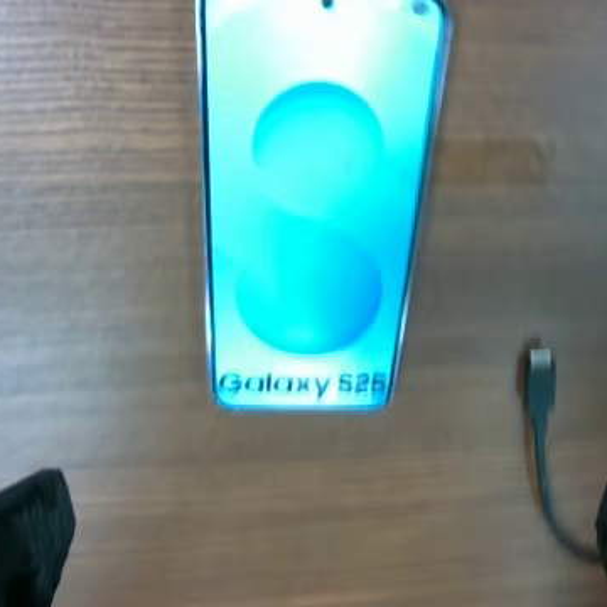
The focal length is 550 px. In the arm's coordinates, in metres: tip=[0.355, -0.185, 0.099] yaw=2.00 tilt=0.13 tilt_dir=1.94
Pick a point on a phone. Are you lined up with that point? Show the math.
Phone: pixel (312, 220)
Where the gripper would land: (302, 269)
Offset right in the image ≈ 0.003 m
Offset up in the image ≈ 0.017 m
Image right, in the arm's axes = (cos(yaw), sin(yaw)) = (cos(2.00), sin(2.00)) = (-0.416, 0.909)
Image up, in the arm's axes = (-sin(yaw), cos(yaw)) = (-0.909, -0.416)
Move = offset right * image right + offset up * image up = 0.003 * (-0.416, 0.909) + 0.017 * (-0.909, -0.416) = (-0.017, -0.004) m
Target = tip + move = (0.355, -0.185) + (-0.017, -0.004) = (0.338, -0.189) m
Distance to move = sqrt((-0.017)^2 + (-0.004)^2) = 0.017 m
Lined up (within 0.02 m)? 0.017 < 0.02, so yes
